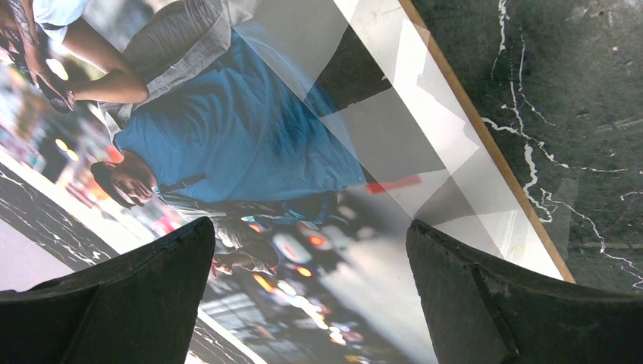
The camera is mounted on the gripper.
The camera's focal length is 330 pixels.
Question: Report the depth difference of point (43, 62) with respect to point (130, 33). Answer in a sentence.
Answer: The depth of point (43, 62) minus the depth of point (130, 33) comes out to 30 mm.

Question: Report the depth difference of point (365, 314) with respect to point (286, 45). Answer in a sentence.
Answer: The depth of point (365, 314) minus the depth of point (286, 45) comes out to 94 mm.

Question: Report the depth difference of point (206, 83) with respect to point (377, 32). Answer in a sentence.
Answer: The depth of point (206, 83) minus the depth of point (377, 32) comes out to 36 mm.

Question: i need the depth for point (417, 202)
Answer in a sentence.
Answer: Point (417, 202) has a depth from the camera of 140 mm.

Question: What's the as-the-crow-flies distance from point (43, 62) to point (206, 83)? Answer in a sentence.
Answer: The direct distance between point (43, 62) and point (206, 83) works out to 100 mm.

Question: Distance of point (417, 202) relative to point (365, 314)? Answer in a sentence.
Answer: The vector from point (365, 314) to point (417, 202) has a length of 104 mm.

